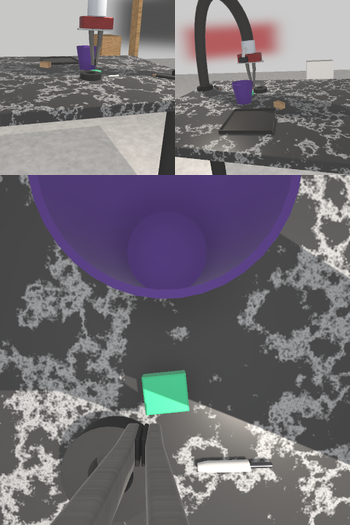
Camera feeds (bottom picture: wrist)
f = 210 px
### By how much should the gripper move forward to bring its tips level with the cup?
The forward distance from the fingertips along the tool axis to the cup is 2.9 cm.

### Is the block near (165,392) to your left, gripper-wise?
Nope.

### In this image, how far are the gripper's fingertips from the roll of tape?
From the end effector fingertips to the roll of tape it is 4.5 cm.

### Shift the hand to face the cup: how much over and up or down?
In the wrist camera view, aligning the jaws with the cup takes a move of 1.3 cm to the right and 13.6 cm up.

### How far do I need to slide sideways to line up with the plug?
The arm's lateral step to align the jaws with the plug is 6.2 cm to the right.

